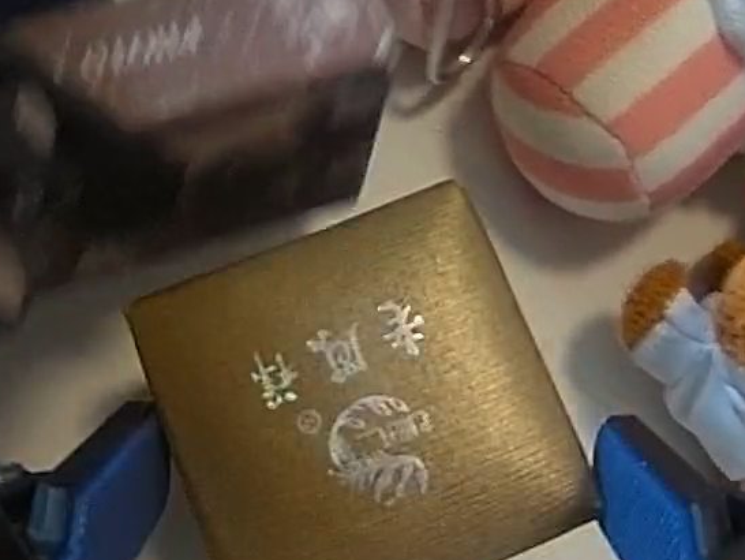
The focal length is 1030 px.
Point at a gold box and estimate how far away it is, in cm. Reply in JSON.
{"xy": [360, 404], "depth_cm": 13.7}
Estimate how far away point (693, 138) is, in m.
0.203
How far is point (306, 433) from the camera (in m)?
0.136
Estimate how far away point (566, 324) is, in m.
0.229
